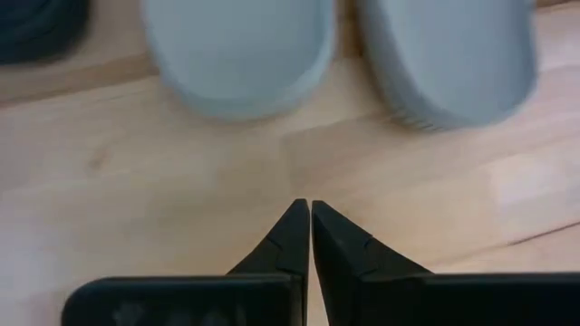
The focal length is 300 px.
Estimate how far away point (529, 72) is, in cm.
13.9
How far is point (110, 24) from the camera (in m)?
0.14
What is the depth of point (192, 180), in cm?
14.4
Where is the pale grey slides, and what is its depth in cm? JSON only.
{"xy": [237, 54], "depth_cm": 12.4}
